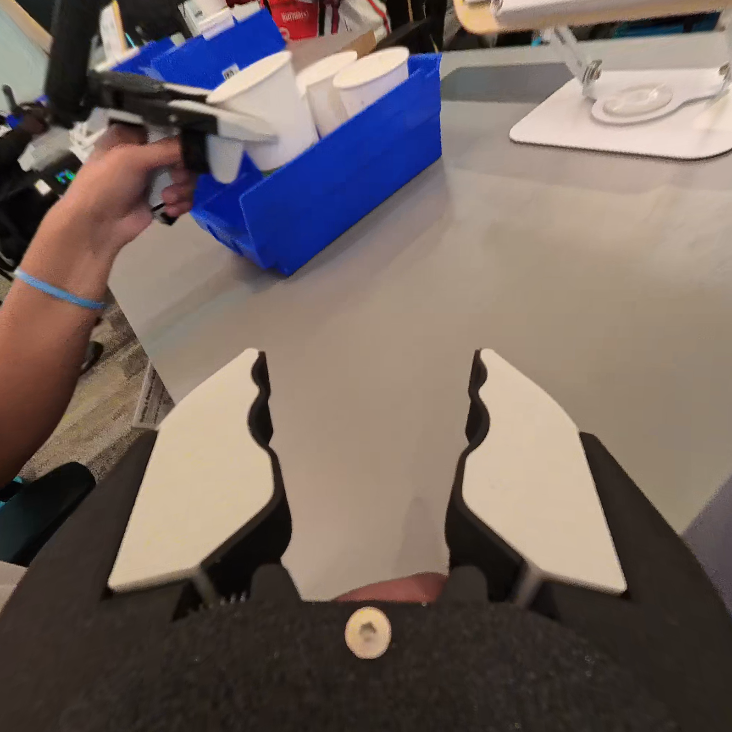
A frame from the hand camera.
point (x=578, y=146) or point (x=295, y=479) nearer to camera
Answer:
Point (x=295, y=479)
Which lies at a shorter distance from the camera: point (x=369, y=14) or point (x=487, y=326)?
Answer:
Point (x=487, y=326)
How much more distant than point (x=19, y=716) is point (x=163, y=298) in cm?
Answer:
45.0 centimeters
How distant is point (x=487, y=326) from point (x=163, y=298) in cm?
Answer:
41.8 centimeters
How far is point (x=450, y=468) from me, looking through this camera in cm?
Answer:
23.2 centimeters
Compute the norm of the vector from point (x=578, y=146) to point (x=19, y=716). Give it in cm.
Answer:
52.2 centimeters
